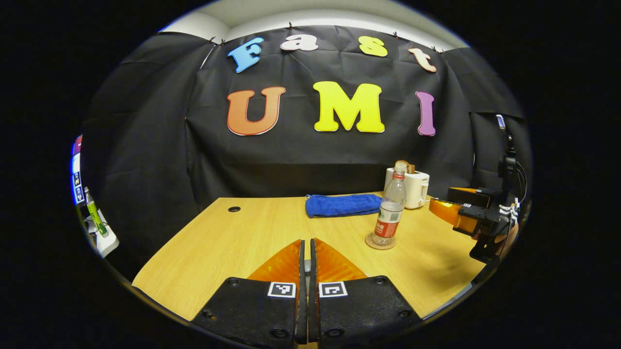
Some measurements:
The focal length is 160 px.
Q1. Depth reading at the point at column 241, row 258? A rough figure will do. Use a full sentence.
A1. The distance between the camera and the point at column 241, row 258 comes out to 0.29 m.

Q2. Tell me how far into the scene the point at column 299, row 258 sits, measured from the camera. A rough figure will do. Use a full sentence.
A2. Seen from the camera, the point at column 299, row 258 lies at a depth of 0.11 m.

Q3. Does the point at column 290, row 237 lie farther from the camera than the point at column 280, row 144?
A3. No

